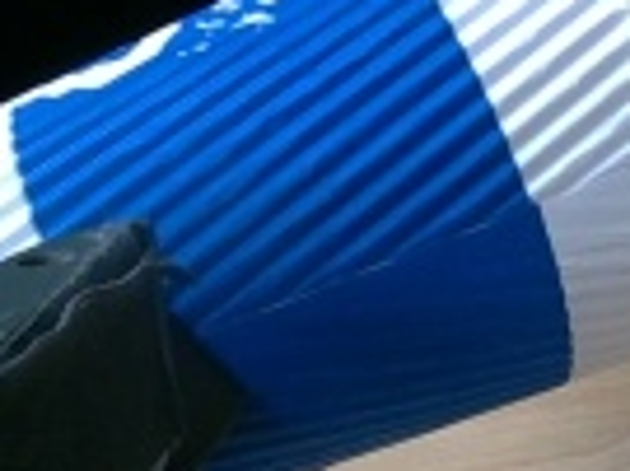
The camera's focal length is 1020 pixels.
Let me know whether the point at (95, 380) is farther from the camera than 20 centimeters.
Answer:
No.
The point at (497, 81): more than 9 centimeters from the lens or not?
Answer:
Yes.
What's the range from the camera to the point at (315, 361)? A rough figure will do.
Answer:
About 12 centimeters.
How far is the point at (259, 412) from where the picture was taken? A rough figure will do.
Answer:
About 13 centimeters.
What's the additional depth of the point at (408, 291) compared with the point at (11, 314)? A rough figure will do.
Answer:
About 4 centimeters.
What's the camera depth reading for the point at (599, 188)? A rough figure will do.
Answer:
About 12 centimeters.
